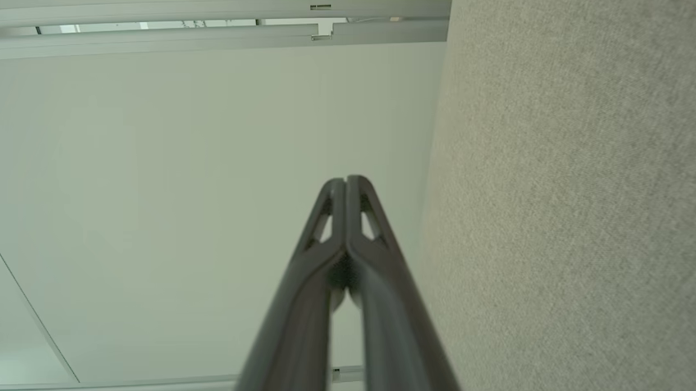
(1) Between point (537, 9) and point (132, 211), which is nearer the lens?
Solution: point (537, 9)
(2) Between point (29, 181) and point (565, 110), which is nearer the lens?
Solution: point (565, 110)
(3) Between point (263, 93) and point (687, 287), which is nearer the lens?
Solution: point (687, 287)
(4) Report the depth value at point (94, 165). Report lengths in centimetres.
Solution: 69.0 centimeters
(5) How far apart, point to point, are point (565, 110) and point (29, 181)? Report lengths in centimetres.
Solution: 84.6 centimeters
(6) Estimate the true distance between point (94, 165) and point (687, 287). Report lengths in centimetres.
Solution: 78.7 centimeters
